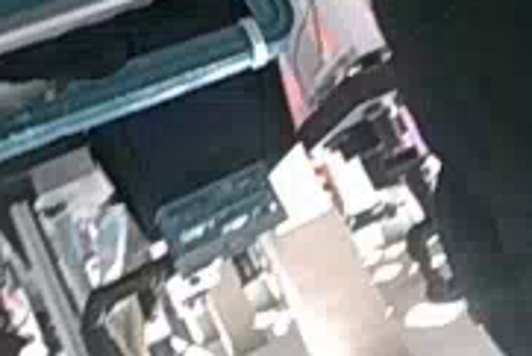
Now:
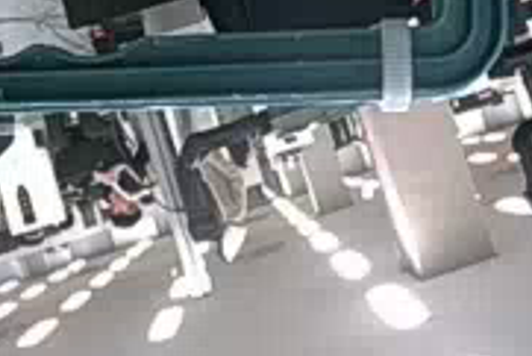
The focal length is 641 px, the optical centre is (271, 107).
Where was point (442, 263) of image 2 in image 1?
out of view
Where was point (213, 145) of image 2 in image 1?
[117, 297]
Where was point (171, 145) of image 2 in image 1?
[74, 305]
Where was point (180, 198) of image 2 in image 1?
out of view
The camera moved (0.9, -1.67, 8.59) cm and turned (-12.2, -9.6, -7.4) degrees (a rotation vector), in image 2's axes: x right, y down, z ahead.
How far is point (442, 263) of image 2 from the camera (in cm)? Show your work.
Match in image 1: out of view, so can't triangulate
Estimated depth: about 623.9 cm
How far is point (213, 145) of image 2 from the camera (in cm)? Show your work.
Match in image 1: (117, 297)
Lens distortion: small
Without the rotation = (117, 297) rotated by (12.2, 9.6, 7.4) degrees = (218, 139)
Parallax in y = 139 - 145 = -6 px, too small to triangulate
Estimated depth: about 265.7 cm
